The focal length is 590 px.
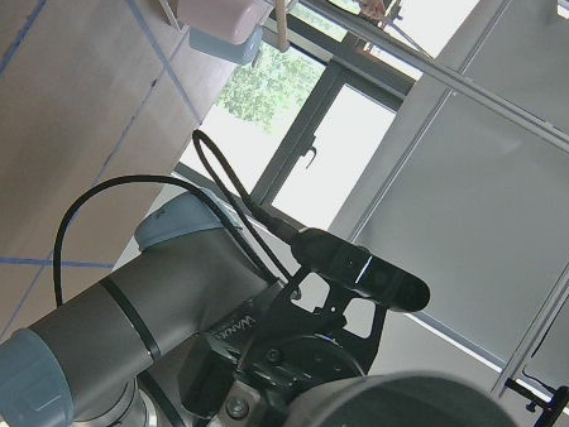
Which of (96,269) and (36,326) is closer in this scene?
(36,326)

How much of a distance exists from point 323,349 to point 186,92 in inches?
36.71

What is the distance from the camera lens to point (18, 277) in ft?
2.957

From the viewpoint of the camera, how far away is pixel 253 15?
2.472ft

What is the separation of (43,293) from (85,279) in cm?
17.5

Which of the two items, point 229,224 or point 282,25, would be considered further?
point 282,25

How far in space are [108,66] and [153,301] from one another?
1.527ft

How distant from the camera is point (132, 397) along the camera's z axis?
52.2 centimetres

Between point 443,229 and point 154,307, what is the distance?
7.709 feet

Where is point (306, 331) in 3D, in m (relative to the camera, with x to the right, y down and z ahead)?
(0.013, 0.070, 0.347)

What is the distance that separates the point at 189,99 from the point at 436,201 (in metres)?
1.712

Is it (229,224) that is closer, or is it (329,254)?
(329,254)

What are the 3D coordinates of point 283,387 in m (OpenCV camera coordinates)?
(0.000, 0.089, 0.297)

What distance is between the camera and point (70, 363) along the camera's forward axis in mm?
432

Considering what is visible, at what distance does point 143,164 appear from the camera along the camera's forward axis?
1.178m

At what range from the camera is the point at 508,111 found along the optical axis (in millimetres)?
1382

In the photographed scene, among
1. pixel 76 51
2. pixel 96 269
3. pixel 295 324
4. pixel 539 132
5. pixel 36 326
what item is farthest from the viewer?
pixel 539 132

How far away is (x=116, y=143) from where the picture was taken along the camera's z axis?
3.244 ft

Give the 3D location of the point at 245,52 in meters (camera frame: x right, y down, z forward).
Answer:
(-0.053, -0.219, 0.815)

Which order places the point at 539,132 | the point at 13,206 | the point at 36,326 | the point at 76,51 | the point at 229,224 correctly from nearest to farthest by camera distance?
the point at 36,326
the point at 229,224
the point at 76,51
the point at 13,206
the point at 539,132

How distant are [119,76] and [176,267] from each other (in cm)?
47.8

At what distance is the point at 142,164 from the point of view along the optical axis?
1.170m

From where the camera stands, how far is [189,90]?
1193mm
